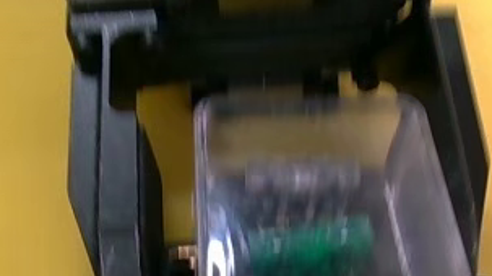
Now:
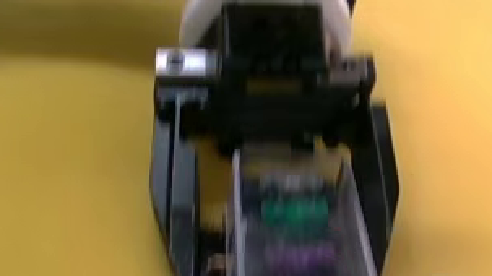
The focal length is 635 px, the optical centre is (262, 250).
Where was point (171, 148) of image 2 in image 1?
[98, 119]
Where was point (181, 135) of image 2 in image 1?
[112, 95]
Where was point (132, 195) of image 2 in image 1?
[53, 192]
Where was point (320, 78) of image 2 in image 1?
out of view
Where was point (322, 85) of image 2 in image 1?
out of view
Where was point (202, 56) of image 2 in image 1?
out of view
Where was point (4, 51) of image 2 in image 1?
out of view
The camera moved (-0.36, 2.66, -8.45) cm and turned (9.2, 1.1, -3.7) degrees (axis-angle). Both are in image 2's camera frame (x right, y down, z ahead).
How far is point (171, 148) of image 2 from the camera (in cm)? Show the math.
Same point in image 1: (98, 119)
Lens distortion: small
Corrected for the turn = (98, 119) rotated by (-9.2, -1.1, 3.7) degrees = (94, 212)
Parallax in x = 94 - 171 = -77 px
Pixels from centre = 94 - 262 = -168 px
Depth = (focal length * move right - pixels from centre * move ahead) / parallax = (635 * (-0.36) - (-168) * (-8.45)) / (-77) = (-228.6 - 1419.6) / (-77) = -1648.2 / (-77) = 21.4 cm
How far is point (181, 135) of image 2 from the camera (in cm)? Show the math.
Same point in image 1: (112, 95)
Lens distortion: small
Corrected for the turn = (112, 95) rotated by (-9.2, -1.1, 3.7) degrees = (110, 190)
Parallax in x = 110 - 181 = -71 px
Pixels from centre = 110 - 262 = -152 px
Depth = (focal length * move right - pixels from centre * move ahead) / parallax = (635 * (-0.36) - (-152) * (-8.45)) / (-71) = (-228.6 - 1284.4) / (-71) = -1513 / (-71) = 21.3 cm
